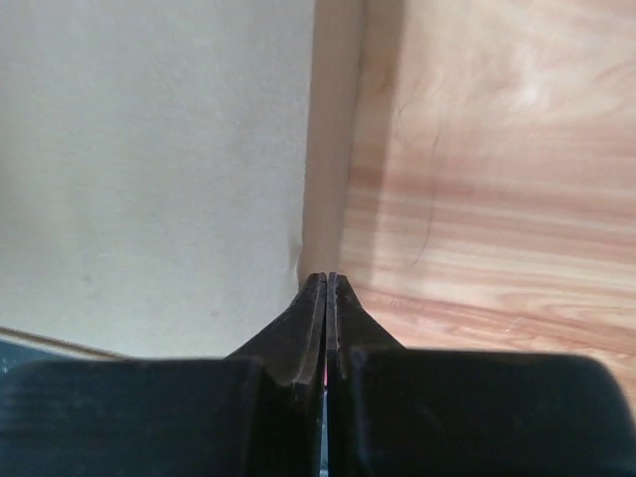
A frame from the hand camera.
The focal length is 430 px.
Of point [230, 317] and point [195, 33], the one sitting further away is point [230, 317].
Seen from the camera, point [442, 104] lies at a depth of 17.1 cm.
From the lens, point [217, 383] is about 3.3 cm away.
As the crow flies, point [217, 383] to point [382, 234] is 17.1 cm.
distance from point [230, 317] to point [126, 277] is roughly 4.5 cm
